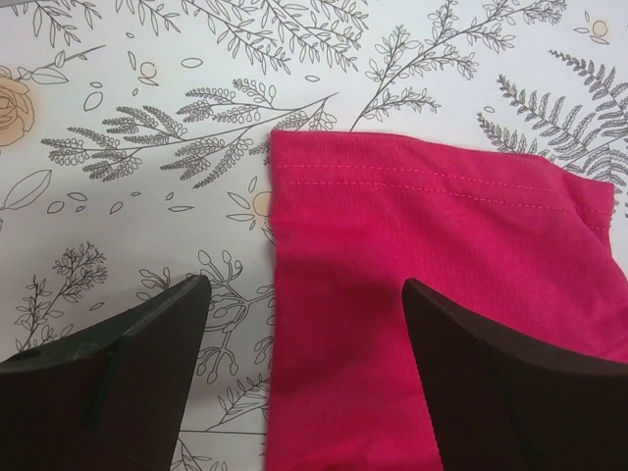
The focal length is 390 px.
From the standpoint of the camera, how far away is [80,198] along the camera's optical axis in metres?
0.14

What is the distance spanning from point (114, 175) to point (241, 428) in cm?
11.3

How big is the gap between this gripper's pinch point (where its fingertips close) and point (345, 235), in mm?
27

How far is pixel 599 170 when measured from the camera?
17.9 cm

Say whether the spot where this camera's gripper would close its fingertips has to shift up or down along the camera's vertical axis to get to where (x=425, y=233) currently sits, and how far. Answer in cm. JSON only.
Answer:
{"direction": "up", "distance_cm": 2.1}

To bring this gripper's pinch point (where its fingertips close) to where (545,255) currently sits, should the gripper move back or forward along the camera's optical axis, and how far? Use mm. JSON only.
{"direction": "forward", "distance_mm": 20}

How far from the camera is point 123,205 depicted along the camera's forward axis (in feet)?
0.48

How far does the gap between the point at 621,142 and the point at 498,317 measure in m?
0.10

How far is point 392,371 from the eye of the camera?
164 millimetres

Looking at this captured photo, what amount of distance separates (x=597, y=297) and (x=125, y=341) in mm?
191

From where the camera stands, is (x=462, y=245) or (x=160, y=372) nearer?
(x=160, y=372)

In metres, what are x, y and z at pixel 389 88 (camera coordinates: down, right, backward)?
(-0.063, 0.035, -0.161)

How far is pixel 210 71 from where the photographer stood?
0.15 metres

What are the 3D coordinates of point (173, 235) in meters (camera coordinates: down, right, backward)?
(-0.001, -0.052, -0.150)

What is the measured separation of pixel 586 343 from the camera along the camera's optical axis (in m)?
0.17

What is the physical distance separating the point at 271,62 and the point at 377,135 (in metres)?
0.05

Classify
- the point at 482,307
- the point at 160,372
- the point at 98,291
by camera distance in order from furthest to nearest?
the point at 482,307, the point at 98,291, the point at 160,372

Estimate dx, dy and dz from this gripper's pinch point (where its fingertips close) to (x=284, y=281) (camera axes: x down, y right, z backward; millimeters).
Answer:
(-1, -8, -7)

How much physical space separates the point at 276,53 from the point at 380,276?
0.325ft

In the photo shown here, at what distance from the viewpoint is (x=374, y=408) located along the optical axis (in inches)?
6.46

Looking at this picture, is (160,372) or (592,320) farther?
(592,320)

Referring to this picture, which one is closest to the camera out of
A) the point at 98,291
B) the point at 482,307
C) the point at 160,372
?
the point at 160,372

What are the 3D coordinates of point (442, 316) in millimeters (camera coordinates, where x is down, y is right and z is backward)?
(21, 37, -105)

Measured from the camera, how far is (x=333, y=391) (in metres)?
0.16

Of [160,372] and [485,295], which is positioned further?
[485,295]

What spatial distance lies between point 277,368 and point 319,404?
0.02m

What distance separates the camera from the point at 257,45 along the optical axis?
0.495ft
